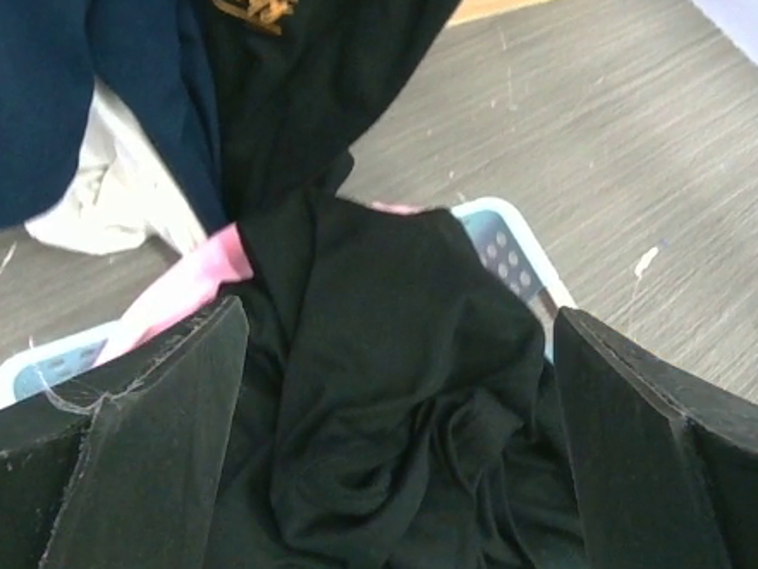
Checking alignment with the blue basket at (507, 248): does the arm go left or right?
Easy: right.
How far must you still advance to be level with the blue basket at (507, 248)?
17.8 centimeters.
